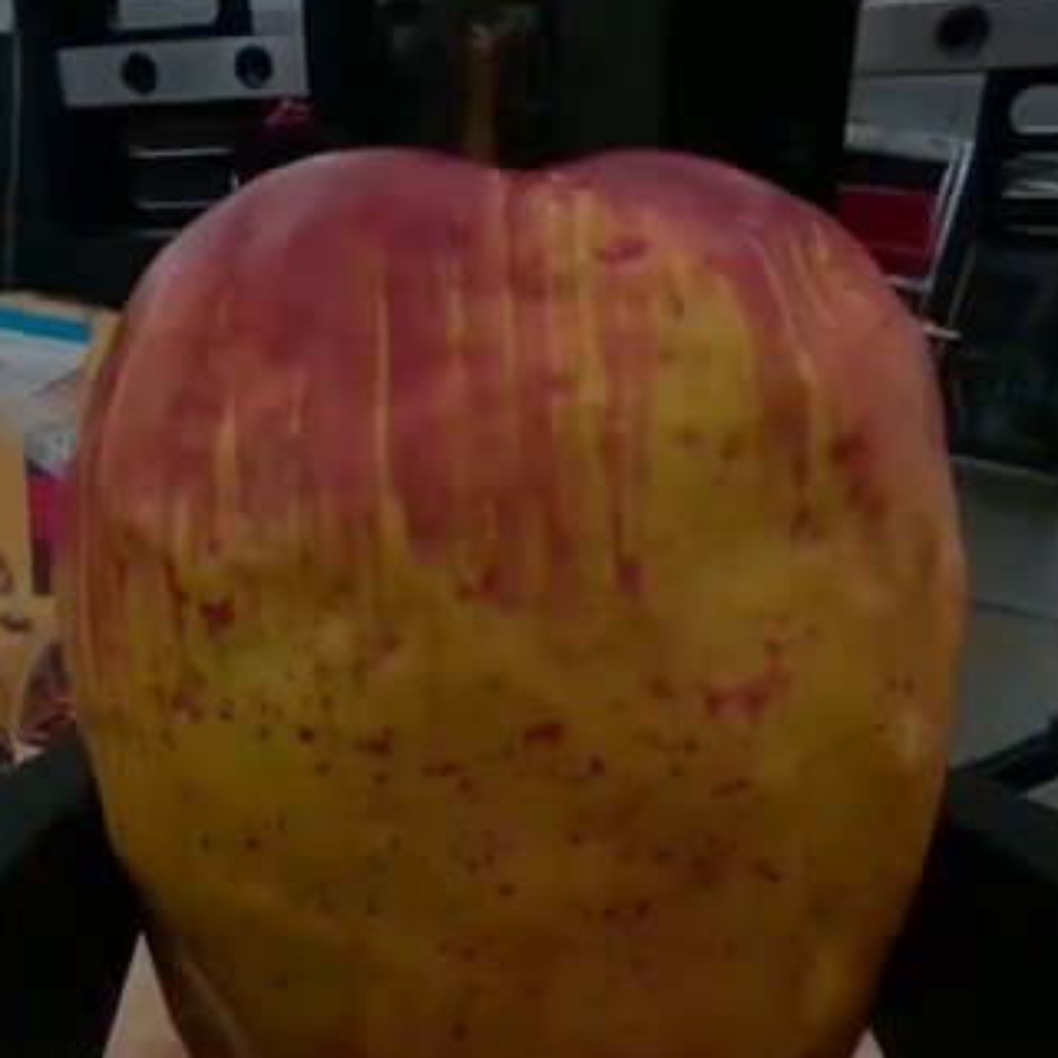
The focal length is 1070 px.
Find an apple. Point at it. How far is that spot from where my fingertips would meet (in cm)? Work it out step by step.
Where the fingertips would meet: at (499, 774), depth ≈ 11.0 cm
Apple: at (514, 646), depth ≈ 6.6 cm
Ahead = object depth - fingertip depth = 6.6 - 11.0 = -4.4 cm
Right of the fingertips ≈ -0.3 cm
Down from the fingertips ≈ -1.5 cm
Total distance = √(ahead² + right² + down²) = √((-4.4)² + (-0.3)² + (-1.5)²) = 4.7 cm
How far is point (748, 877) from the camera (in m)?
0.070
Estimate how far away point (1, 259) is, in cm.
439.2
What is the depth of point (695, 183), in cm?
7.5
